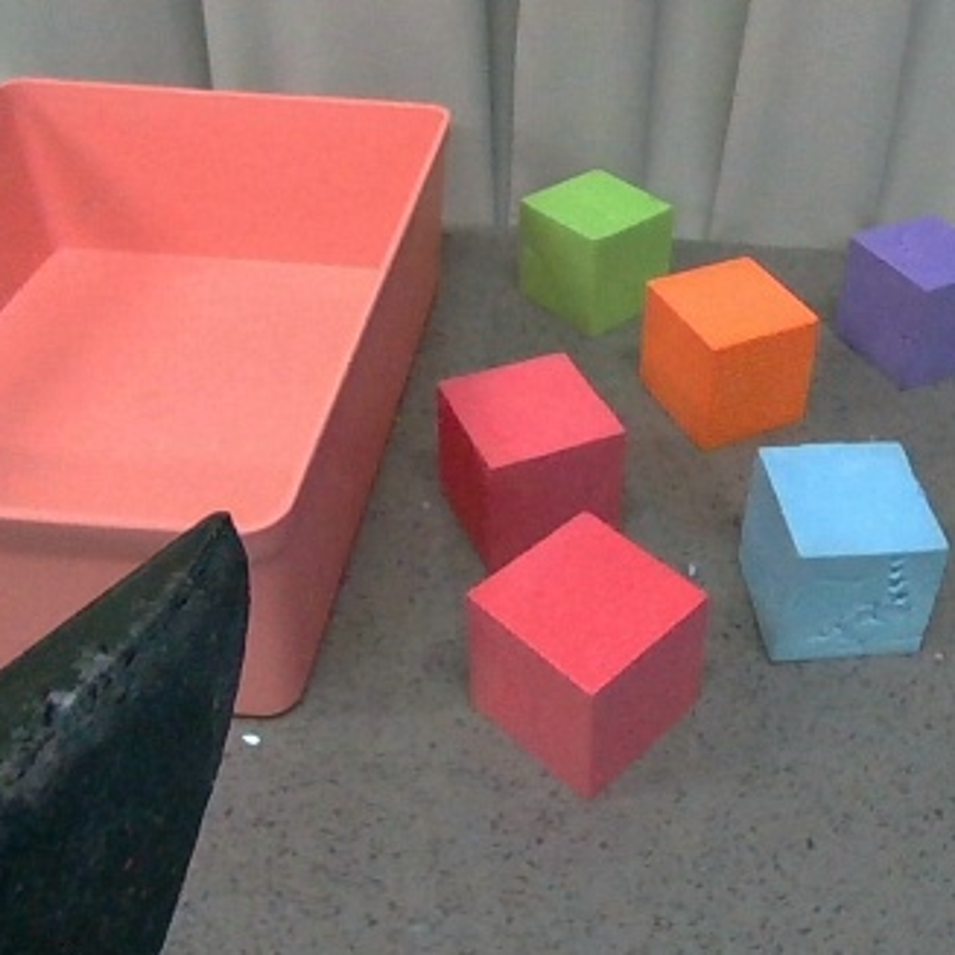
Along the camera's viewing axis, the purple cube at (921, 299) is 580 mm out.
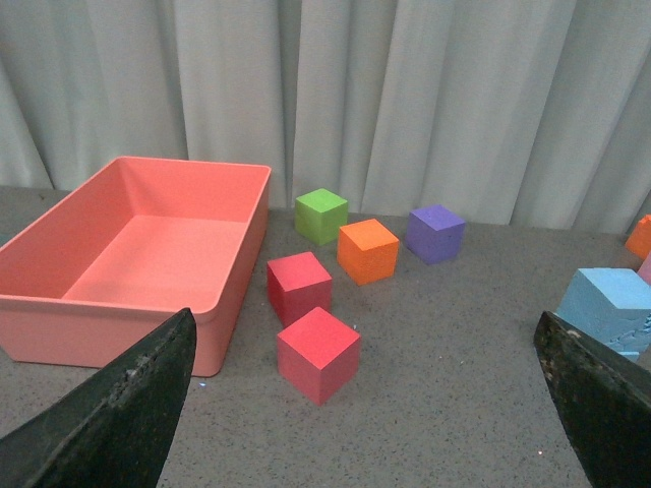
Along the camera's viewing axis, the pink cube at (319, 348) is 385 mm out.
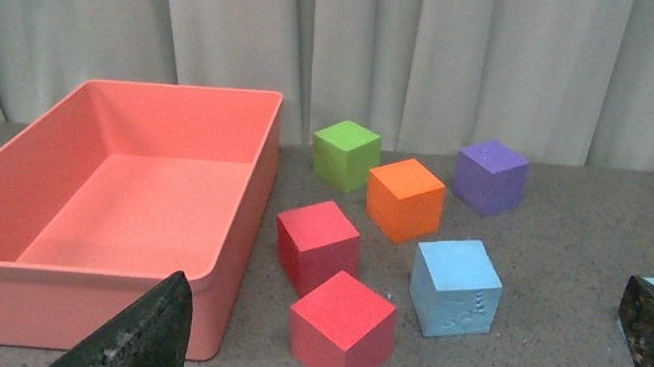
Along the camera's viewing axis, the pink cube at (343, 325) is 382 mm out.
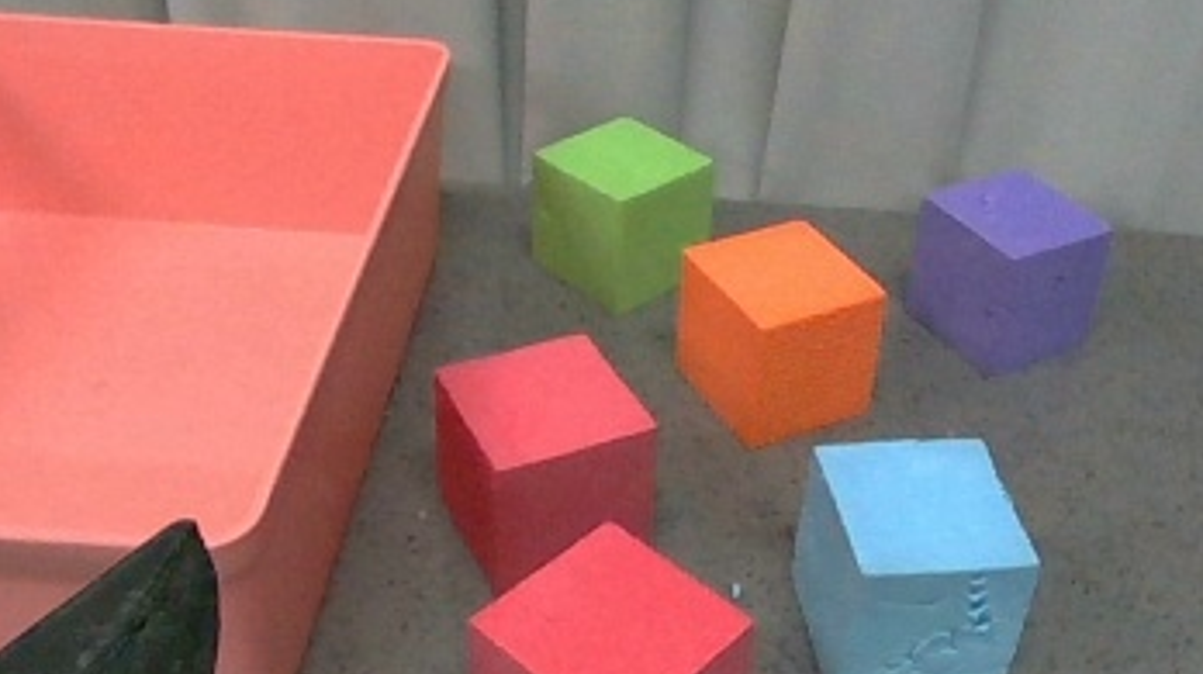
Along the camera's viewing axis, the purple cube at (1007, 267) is 580 mm out.
